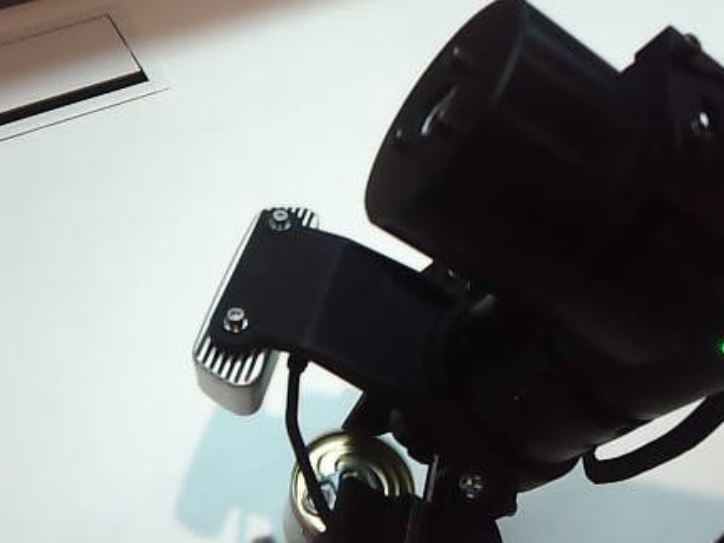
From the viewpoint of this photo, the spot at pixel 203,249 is 49.9 cm away.
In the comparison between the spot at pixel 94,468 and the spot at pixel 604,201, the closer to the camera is the spot at pixel 604,201.
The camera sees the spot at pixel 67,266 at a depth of 48.6 cm.
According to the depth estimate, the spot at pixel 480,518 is 24.8 cm from the camera.
